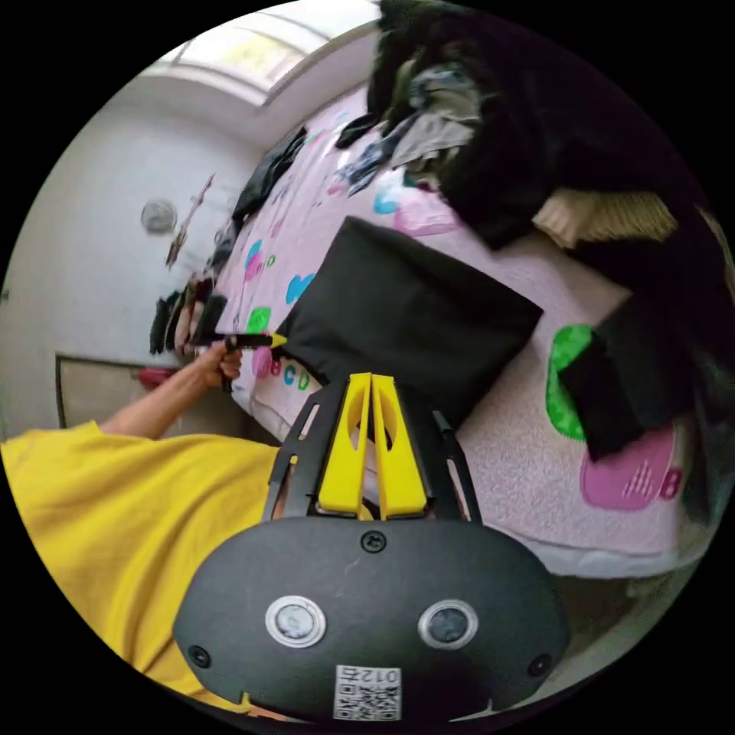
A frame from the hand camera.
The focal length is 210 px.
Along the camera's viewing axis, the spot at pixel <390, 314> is 258 millimetres out.
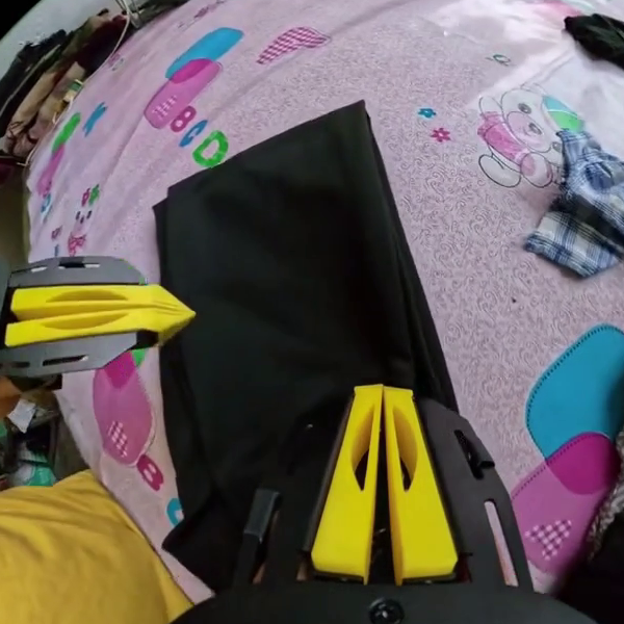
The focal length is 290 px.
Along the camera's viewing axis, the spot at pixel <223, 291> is 248 millimetres out.
